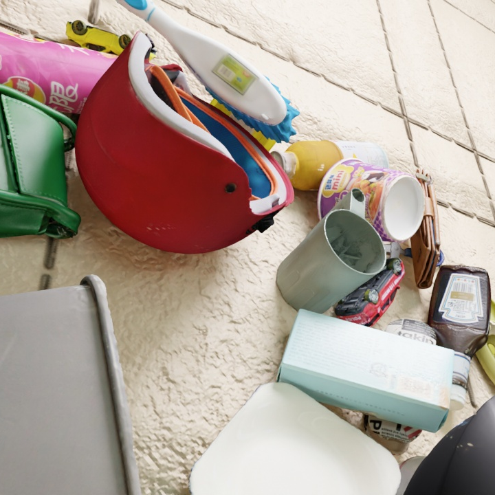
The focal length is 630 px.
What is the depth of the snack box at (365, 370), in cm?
64.7
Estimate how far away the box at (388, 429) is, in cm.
71.9
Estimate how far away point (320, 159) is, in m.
0.801
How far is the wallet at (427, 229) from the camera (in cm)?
84.0
